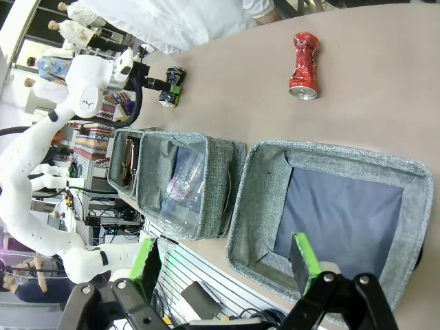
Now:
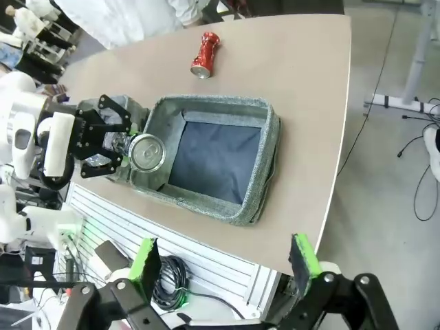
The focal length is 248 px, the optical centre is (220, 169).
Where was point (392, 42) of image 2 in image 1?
out of view
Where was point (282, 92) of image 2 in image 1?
[425, 129]
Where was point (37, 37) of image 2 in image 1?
[88, 45]
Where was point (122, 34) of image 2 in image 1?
[180, 36]
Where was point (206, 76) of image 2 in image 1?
[311, 97]
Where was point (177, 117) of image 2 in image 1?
[278, 162]
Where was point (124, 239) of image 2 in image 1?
[216, 282]
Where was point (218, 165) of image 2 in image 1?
[344, 235]
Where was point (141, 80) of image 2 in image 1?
[217, 98]
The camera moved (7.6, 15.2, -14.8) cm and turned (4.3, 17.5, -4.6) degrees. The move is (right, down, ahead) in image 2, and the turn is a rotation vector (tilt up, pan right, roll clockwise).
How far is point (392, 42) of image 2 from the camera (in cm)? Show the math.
In image 1: out of view, so can't triangulate
Depth ≈ 116.6 cm
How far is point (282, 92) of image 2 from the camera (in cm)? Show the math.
In image 1: (425, 129)
Lens distortion: too large to triangulate
Depth ≈ 50.4 cm
